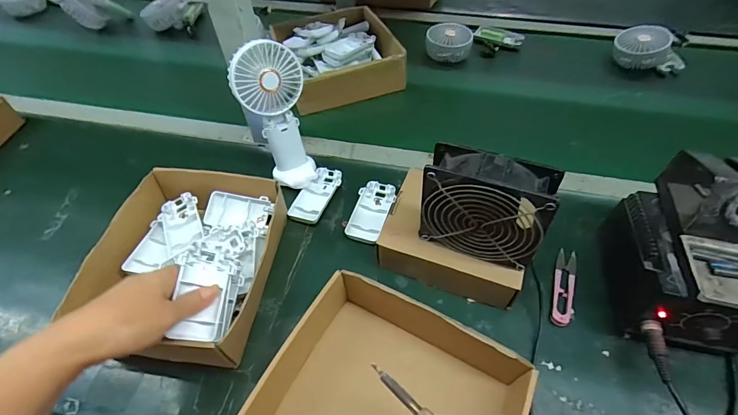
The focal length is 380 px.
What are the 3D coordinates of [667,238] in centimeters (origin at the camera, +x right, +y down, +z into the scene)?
(30.5, 3.1, 39.3)

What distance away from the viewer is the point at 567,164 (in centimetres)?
71.4

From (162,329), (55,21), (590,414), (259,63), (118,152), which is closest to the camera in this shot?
(162,329)

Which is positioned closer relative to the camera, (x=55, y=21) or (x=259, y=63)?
(x=259, y=63)

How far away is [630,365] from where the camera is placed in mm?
405

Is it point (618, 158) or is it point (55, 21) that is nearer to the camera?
point (618, 158)

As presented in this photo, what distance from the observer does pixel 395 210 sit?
0.469 meters

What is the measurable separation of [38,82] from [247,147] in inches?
32.91

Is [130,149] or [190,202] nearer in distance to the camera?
[190,202]

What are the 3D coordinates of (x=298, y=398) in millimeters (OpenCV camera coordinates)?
(-73, 196, 394)

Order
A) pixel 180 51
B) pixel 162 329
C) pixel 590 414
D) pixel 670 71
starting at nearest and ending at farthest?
pixel 162 329
pixel 590 414
pixel 670 71
pixel 180 51

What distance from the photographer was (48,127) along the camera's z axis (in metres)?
0.650

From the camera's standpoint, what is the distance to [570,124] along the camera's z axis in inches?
27.97

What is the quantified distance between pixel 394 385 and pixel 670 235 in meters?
0.321

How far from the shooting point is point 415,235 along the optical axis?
17.78 inches

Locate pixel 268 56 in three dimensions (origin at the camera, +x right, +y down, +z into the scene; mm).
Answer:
(-122, -182, 465)

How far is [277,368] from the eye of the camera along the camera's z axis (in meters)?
0.398

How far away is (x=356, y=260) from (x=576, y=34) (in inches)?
26.89

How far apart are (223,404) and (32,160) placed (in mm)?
521

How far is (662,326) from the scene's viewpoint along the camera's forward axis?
1.268 ft

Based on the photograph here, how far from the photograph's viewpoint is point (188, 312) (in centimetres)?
36.4

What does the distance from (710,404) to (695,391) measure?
0.014 m

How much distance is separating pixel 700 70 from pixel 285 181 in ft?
2.598
